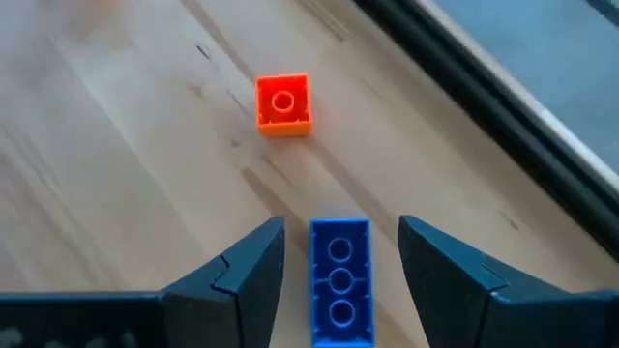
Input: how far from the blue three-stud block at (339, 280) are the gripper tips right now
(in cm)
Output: 6.8 cm.
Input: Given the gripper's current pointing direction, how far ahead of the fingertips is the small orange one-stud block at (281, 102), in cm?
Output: 9.5 cm.
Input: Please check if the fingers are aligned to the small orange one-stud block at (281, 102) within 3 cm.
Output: No.
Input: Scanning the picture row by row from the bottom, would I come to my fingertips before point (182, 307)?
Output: No.
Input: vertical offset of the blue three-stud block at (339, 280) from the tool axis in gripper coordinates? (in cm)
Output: 5.5 cm down.
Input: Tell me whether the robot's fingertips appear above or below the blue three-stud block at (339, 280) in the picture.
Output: Above.
